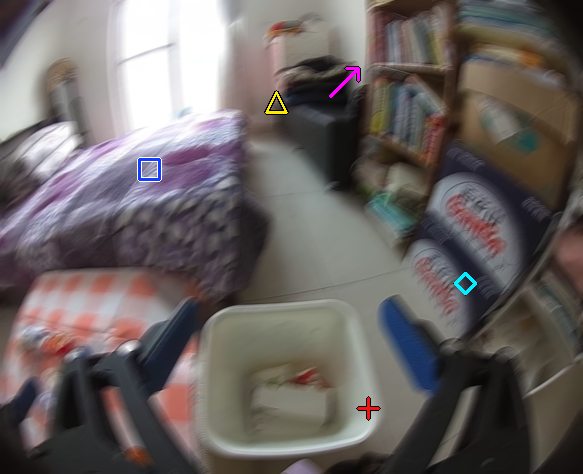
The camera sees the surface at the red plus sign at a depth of 0.216 meters.
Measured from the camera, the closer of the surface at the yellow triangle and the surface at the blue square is the surface at the blue square.
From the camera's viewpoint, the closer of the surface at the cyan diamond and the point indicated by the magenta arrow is the surface at the cyan diamond.
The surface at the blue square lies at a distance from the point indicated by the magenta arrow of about 1.450 meters.
